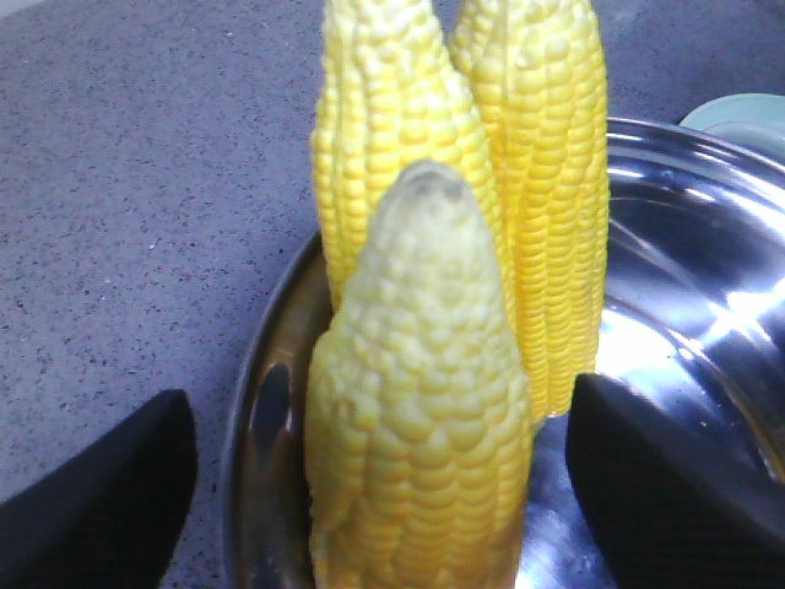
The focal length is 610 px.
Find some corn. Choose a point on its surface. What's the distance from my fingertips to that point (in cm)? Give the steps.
Where the fingertips would meet: at (378, 420), depth ≈ 12.0 cm
Corn: at (418, 420), depth ≈ 9.5 cm
Ahead = object depth − fingertip depth = 9.5 − 12.0 = -2.5 cm
Right of the fingertips ≈ 0.6 cm
Down from the fingertips ≈ -0.6 cm
Total distance = √(ahead² + right² + down²) = √((-2.5)² + 0.6² + (-0.6)²) = 2.6 cm
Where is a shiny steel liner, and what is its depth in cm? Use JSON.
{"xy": [693, 318], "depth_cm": 25.6}
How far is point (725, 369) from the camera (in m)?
0.25
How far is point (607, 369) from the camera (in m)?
0.26
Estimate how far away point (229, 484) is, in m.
0.14
